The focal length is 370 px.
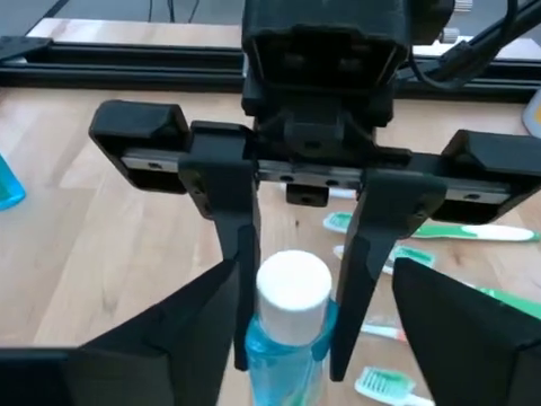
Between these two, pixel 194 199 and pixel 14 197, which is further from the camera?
pixel 14 197

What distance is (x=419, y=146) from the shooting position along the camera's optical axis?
0.37m

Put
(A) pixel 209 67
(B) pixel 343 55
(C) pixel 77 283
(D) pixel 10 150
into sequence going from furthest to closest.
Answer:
(A) pixel 209 67
(D) pixel 10 150
(C) pixel 77 283
(B) pixel 343 55

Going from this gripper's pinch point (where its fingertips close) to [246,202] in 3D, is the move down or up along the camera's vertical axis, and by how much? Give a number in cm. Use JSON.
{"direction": "up", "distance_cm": 2.0}

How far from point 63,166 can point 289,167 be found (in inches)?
10.67

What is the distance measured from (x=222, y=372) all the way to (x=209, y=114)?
342mm

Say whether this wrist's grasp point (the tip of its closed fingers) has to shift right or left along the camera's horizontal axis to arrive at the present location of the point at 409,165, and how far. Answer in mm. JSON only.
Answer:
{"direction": "right", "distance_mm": 45}

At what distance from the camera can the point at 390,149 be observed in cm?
14.9

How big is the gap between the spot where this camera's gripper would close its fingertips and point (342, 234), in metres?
0.19

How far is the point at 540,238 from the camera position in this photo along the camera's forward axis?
295 millimetres

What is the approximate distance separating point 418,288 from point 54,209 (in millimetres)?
309

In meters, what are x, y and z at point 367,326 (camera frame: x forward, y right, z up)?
(0.241, 0.065, -0.083)

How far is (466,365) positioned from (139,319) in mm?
64

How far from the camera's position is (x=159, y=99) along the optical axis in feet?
1.35

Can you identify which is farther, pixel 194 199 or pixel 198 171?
pixel 194 199

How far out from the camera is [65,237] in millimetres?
289

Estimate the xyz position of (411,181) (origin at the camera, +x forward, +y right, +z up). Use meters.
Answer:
(0.126, 0.049, 0.008)

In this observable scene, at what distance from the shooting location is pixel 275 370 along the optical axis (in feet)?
0.39

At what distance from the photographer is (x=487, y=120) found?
1.340ft

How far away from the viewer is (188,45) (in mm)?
481

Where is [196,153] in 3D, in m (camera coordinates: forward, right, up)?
(0.137, -0.027, 0.018)

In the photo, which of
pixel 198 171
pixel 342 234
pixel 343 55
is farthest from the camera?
pixel 342 234

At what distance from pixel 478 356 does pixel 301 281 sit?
49mm

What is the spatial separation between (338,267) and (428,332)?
19.3cm

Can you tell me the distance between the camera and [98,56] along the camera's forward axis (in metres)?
0.44

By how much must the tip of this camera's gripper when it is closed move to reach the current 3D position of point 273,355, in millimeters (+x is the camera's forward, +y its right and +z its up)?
(4, -12, -27)
